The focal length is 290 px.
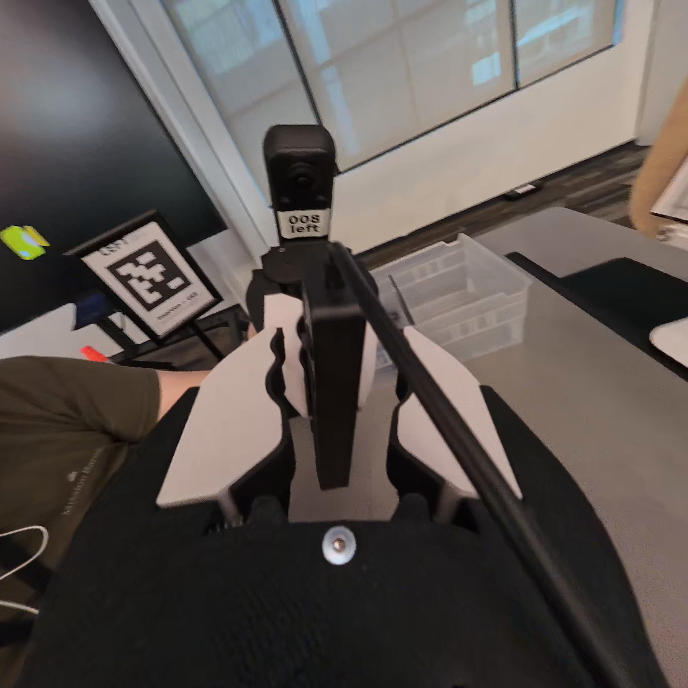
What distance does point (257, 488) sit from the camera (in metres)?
0.068

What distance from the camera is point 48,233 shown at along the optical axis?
1352mm

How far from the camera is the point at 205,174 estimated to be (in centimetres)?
224.2

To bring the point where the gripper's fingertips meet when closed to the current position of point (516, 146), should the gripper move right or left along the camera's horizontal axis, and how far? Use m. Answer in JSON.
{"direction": "right", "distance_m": 1.475}

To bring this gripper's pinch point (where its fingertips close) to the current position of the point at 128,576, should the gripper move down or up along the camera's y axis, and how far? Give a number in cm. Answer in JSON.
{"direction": "down", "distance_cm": 4.7}

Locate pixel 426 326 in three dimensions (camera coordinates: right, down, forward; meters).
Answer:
(0.105, -0.022, 0.369)

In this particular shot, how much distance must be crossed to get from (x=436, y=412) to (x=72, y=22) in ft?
5.493

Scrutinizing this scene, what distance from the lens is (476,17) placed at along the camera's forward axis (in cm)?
207.2

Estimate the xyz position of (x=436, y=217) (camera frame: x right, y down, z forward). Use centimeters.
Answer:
(87.9, -120.7, 275.1)

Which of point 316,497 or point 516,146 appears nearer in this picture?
point 316,497

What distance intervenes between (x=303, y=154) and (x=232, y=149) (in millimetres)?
2818

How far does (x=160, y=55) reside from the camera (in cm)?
203.5

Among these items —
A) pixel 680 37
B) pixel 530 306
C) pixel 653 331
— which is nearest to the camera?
pixel 653 331

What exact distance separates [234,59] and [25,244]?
194.1cm

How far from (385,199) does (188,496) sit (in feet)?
9.687

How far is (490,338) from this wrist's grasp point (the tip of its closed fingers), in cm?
32.3

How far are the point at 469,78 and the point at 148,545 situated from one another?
3212 millimetres

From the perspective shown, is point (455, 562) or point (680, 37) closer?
point (455, 562)

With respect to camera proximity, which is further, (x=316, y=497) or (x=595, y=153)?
(x=595, y=153)

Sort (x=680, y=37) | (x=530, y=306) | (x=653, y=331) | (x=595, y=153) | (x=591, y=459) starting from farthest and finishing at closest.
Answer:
(x=595, y=153) > (x=680, y=37) > (x=530, y=306) > (x=653, y=331) > (x=591, y=459)

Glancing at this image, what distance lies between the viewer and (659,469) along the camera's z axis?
9.79 inches

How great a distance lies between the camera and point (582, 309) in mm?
412

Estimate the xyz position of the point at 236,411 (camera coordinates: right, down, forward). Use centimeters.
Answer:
(-3.1, 1.9, 8.2)

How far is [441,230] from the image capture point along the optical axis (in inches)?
105.76

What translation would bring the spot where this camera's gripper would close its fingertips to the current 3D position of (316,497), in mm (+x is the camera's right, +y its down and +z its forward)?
(-32, 195, 207)

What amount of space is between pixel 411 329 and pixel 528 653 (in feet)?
0.314

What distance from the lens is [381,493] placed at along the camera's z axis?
0.326m
